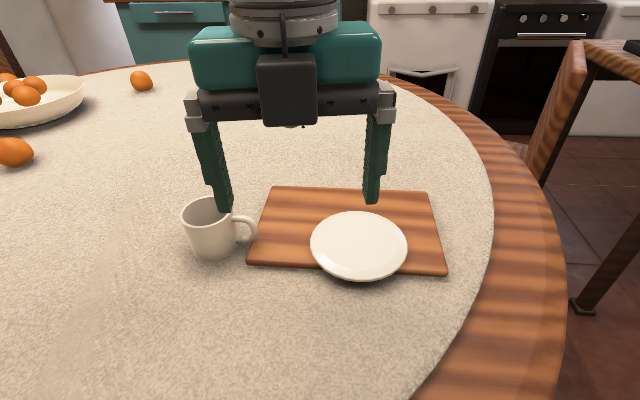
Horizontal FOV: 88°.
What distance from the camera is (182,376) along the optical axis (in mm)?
378

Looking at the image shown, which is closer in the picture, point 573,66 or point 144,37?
point 573,66

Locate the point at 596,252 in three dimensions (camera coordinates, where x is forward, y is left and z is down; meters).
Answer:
(1.533, -1.274, 0.242)

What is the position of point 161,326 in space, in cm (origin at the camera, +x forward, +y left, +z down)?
(42.8, 20.4, 16.3)

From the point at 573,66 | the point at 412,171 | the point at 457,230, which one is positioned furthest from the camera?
the point at 573,66

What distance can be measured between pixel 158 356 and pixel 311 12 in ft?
1.34

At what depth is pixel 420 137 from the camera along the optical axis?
2.710 feet

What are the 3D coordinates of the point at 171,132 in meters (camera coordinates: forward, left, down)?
(0.877, 0.391, -0.178)

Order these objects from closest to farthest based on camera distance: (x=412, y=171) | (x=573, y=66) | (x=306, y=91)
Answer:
(x=306, y=91), (x=412, y=171), (x=573, y=66)

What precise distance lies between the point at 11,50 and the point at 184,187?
3188 millimetres

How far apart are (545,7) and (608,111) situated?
2.970 ft

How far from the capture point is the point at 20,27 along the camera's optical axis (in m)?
2.83

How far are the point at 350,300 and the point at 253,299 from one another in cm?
13.3

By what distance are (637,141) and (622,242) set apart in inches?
73.74

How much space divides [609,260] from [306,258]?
47.03 inches

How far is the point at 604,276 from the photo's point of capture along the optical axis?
1.16 m

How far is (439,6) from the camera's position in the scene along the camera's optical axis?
6.521 ft

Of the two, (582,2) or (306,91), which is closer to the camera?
(306,91)

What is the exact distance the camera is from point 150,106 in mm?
1027

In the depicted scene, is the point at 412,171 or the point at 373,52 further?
the point at 412,171

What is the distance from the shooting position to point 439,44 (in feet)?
6.98

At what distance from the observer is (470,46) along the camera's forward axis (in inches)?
83.37

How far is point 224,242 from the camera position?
497 mm
